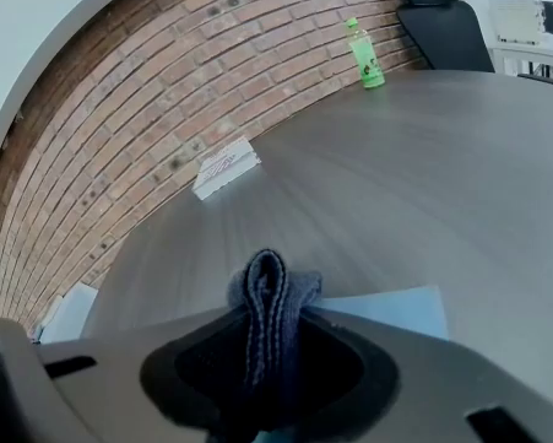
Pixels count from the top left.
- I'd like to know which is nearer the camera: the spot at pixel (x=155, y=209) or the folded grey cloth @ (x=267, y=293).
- the folded grey cloth @ (x=267, y=293)
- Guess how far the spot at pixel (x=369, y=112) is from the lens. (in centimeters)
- 32.9 centimeters
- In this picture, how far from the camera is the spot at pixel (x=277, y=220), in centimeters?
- 22.5 centimeters
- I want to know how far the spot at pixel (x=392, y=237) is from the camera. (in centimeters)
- 13.5 centimeters
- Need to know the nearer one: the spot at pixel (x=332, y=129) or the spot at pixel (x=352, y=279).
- the spot at pixel (x=352, y=279)
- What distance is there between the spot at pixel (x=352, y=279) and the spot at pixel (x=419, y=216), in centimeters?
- 7.9 centimeters
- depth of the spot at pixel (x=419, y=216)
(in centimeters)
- 13.4 centimeters
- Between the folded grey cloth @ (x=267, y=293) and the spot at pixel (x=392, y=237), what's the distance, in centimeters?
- 10.8 centimeters
